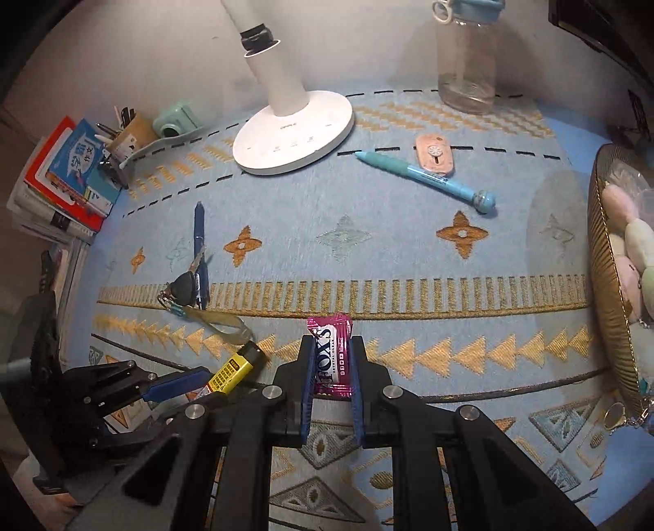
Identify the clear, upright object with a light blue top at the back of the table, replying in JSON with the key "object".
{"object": "bottle"}
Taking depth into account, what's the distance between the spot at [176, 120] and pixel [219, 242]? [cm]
27.5 cm
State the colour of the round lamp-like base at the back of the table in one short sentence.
The round base is white.
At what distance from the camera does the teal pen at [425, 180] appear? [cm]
19.8 cm
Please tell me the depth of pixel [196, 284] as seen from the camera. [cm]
22.3 cm
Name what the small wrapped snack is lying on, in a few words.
the patterned tablecloth
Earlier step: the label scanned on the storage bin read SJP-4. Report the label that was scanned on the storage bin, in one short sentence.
The storage bin's label read SJP-4.
